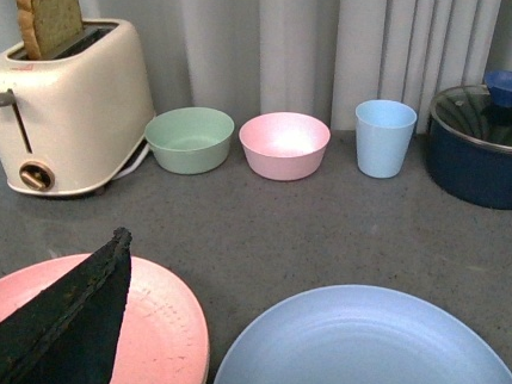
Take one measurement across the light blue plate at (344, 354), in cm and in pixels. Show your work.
Physical size ≈ 20.7 cm
Edge pixels: (227, 355), (495, 355)
Size in the image = 495 − 227 = 268 px
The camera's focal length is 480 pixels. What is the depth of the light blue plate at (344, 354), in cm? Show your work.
Distance = focal length × physical size / size in the image = 480 × 20.7 / 268 = 37.1 cm
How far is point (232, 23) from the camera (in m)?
0.686
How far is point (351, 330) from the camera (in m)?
0.405
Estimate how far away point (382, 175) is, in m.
0.619
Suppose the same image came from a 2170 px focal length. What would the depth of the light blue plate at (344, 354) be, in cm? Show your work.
Distance = focal length × physical size / size in the image = 2170 × 20.7 / 268 = 167.6 cm
